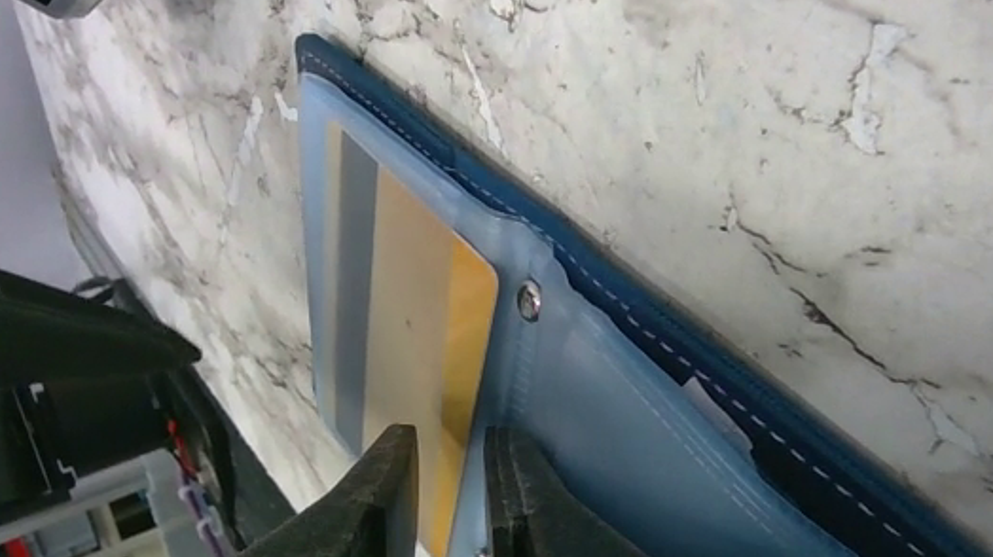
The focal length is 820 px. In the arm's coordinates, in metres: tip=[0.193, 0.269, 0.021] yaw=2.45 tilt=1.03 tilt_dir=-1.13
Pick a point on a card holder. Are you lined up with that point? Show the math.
Card holder: pixel (707, 465)
Spot straight below the gripper: (468, 434)
Error right in the image ~ 0.053 m
Error up in the image ~ 0.027 m, ignoring height (the point only appears below the landing spot because of the viewpoint)
Image right, in the arm's axes = (cos(yaw), sin(yaw)) = (cos(2.45), sin(2.45)) = (-0.770, 0.638)
Image up, in the arm's axes = (-sin(yaw), cos(yaw)) = (-0.638, -0.770)
Move = error right * image right + error up * image up = 0.053 * (-0.770, 0.638) + 0.027 * (-0.638, -0.770) = (-0.058, 0.013) m
Target = tip + move = (0.193, 0.269) + (-0.058, 0.013) = (0.135, 0.282) m
Length of the move = sqrt((-0.058)**2 + 0.013**2) = 0.059 m
Lined up (within 0.02 m)? 0.059 >= 0.02, so no
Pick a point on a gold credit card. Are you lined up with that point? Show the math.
Gold credit card: pixel (412, 287)
Spot straight below the gripper: (468, 434)
Error right in the image ~ -0.017 m
Error up in the image ~ 0.024 m
Image right, in the arm's axes = (cos(yaw), sin(yaw)) = (cos(2.45), sin(2.45)) = (-0.770, 0.638)
Image up, in the arm's axes = (-sin(yaw), cos(yaw)) = (-0.638, -0.770)
Move = error right * image right + error up * image up = -0.017 * (-0.770, 0.638) + 0.024 * (-0.638, -0.770) = (-0.002, -0.029) m
Target = tip + move = (0.193, 0.269) + (-0.002, -0.029) = (0.191, 0.240) m
Length of the move = sqrt((-0.002)**2 + (-0.029)**2) = 0.029 m
Lined up (within 0.02 m)? 0.029 >= 0.02, so no
